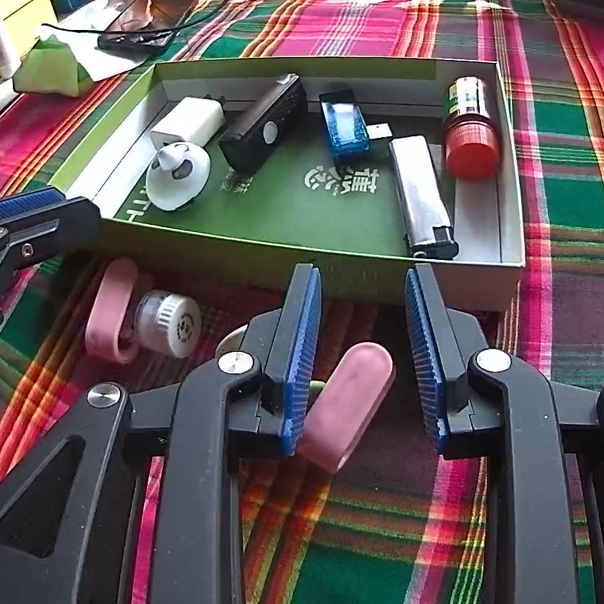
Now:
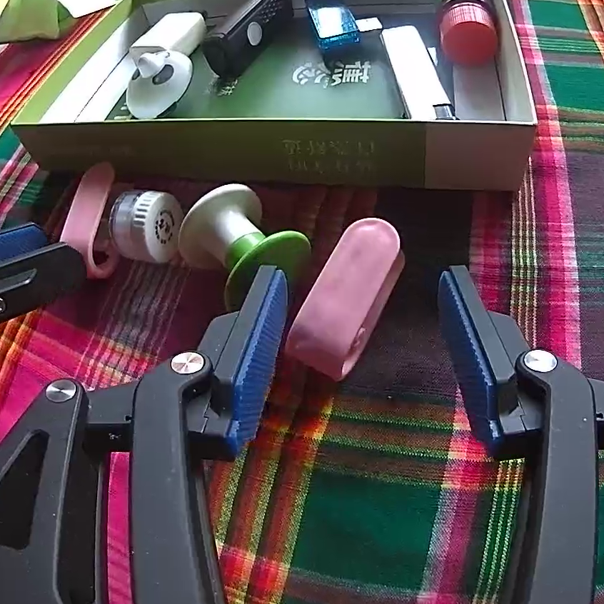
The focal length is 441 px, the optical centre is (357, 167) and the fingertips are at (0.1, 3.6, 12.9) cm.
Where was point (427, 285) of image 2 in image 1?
[413, 399]
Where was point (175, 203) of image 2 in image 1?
[195, 308]
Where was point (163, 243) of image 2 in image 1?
[183, 342]
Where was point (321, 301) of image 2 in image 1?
[322, 412]
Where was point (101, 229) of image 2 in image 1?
[125, 323]
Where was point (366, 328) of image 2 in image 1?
[359, 435]
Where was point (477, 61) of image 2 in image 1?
[479, 179]
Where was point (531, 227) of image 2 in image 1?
[513, 346]
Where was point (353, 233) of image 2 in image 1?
[351, 356]
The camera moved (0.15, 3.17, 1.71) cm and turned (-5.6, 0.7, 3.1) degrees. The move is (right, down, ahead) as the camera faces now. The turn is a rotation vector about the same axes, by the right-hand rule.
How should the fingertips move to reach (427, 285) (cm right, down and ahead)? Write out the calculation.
In image 1: (413, 399)
Lens distortion: too large to triangulate
Depth ≈ 14.2 cm
Right of the camera = (x − centre x) × depth ÷ focal length = (427 − 357) × 14.2 ÷ 441 = 2.3 cm
Down from the camera = (y − centre y) × depth ÷ focal length = (285 − 167) × 14.2 ÷ 441 = 3.8 cm
Offset = (right, down, depth) − fingertips = (2.3, 3.8, 14.2) − (0.1, 3.6, 12.9) = (2.2, 0.2, 1.3) cm
If I closed now, would that point be between the fingertips? maybe
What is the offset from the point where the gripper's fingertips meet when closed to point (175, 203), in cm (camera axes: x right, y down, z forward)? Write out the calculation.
In image 1: (195, 308)
Lens distortion: too large to triangulate
Depth ≈ 15.8 cm
Right of the camera ≈ -7.0 cm
Down from the camera ≈ 1.4 cm
Offset = (right, down, depth) − fingertips = (-7.0, 1.4, 15.8) − (0.1, 3.6, 12.9) = (-7.1, -2.2, 2.9) cm
If I closed now, would that point be between the fingertips? no
